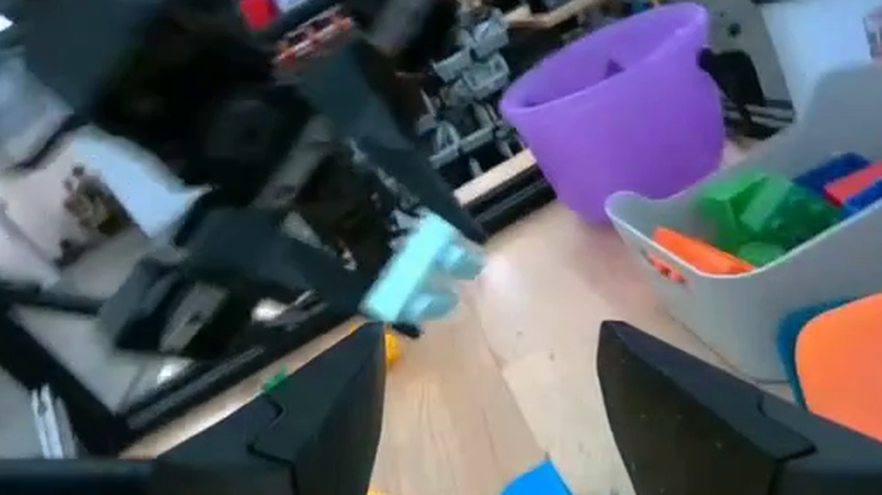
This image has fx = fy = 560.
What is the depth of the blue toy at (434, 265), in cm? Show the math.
True size: about 3.2 cm
Endpoints: (395, 321), (458, 233)
Size in pixels = sqrt((458 - 395)^2 + (321 - 233)^2) = 108 px
Depth = focal length * true size / size in pixels = 560 * 3.2 / 108 = 16.6 cm
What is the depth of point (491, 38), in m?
2.03
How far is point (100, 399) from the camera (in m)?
0.60
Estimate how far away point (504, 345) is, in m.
0.44
